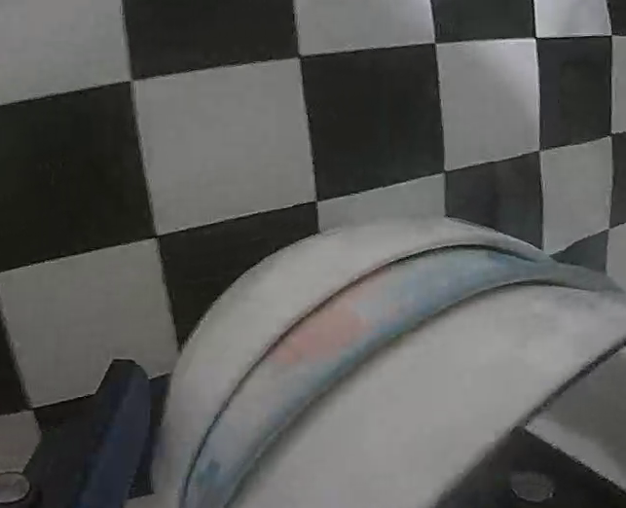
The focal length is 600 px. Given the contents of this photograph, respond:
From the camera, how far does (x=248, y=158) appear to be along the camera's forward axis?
15.4cm

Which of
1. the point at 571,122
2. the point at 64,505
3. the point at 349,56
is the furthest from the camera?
the point at 571,122

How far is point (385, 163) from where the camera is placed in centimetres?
17.2

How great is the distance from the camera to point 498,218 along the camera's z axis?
0.648ft

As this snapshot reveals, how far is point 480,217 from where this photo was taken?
19.4 centimetres

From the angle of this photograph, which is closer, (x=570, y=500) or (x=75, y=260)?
(x=570, y=500)

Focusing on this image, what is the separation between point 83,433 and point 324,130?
10.3cm

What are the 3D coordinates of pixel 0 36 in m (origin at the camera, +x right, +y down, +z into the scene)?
(-0.072, -0.050, 0.118)

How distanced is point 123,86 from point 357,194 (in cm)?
7.3

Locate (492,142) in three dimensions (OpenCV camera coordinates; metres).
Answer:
(0.059, -0.036, 0.188)

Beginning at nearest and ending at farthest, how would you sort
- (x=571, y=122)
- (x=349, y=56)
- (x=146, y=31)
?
(x=146, y=31) → (x=349, y=56) → (x=571, y=122)

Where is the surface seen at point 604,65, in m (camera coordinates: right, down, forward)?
(0.114, -0.070, 0.203)

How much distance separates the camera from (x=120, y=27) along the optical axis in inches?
5.12

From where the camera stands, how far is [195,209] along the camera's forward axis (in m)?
0.151

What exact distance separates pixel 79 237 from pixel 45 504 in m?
0.079

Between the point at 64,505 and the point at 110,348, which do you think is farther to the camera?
the point at 110,348

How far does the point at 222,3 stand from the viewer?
0.139m

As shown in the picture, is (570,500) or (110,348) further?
(110,348)

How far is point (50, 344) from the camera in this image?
144mm

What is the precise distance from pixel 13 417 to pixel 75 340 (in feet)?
0.099

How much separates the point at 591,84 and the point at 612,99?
16mm

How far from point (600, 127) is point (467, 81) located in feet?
0.236

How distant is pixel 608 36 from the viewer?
20.1cm
